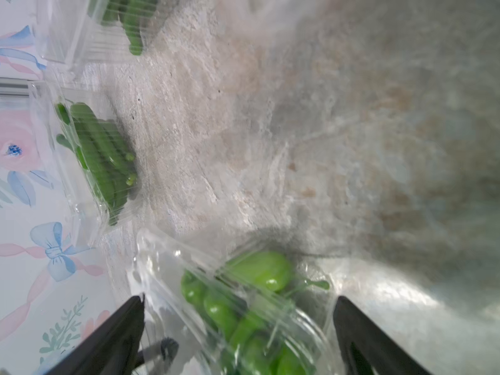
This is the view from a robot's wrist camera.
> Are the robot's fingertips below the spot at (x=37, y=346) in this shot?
no
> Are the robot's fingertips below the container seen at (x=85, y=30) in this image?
yes
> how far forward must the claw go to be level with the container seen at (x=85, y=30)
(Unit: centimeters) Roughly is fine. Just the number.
11
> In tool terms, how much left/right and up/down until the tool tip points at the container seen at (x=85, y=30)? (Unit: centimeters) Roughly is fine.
11 left and 11 up
